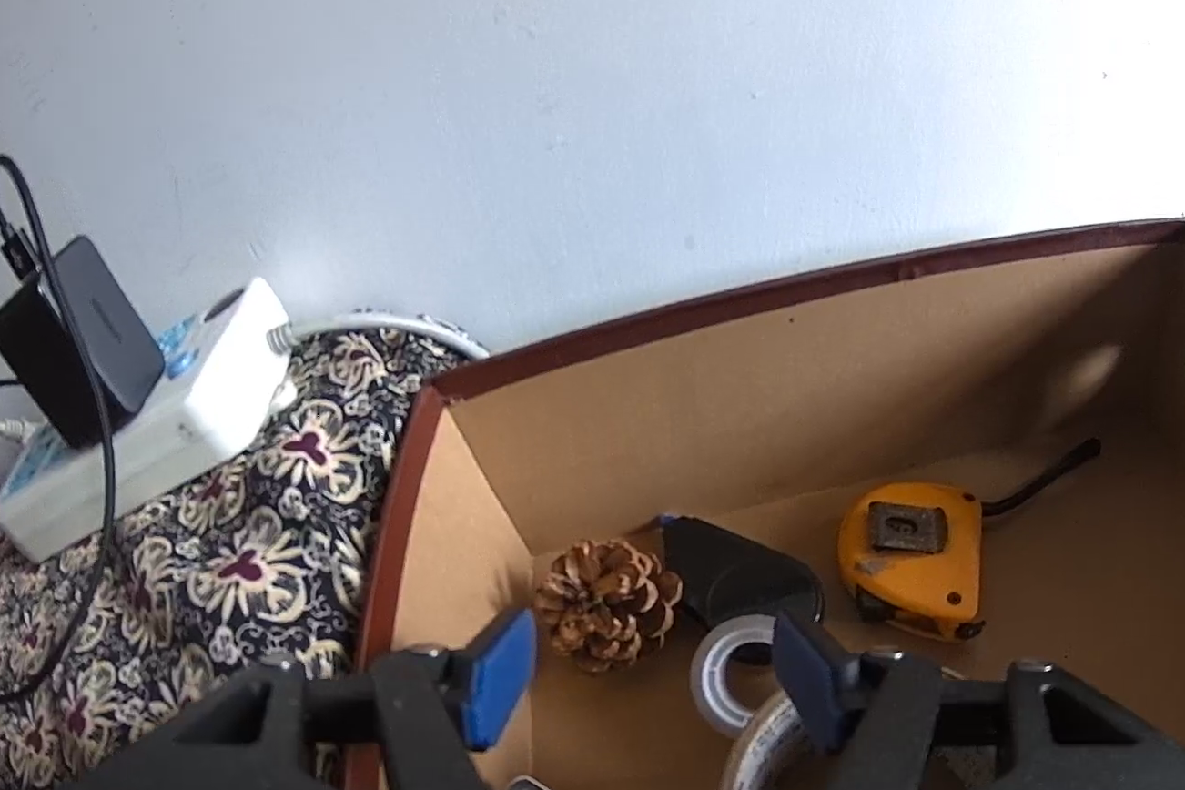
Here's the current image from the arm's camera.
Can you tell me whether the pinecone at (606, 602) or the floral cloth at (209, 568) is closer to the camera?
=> Should be the floral cloth.
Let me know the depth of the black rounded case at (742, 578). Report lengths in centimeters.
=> That's 25.6 centimeters.
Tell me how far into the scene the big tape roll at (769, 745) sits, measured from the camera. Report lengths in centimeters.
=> Depth: 17.9 centimeters.
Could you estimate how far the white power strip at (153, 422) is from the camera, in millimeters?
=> 188 millimeters.
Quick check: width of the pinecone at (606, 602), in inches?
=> Close to 1.9 inches.
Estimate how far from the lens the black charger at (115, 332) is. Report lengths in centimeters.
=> Estimated at 17.9 centimeters.
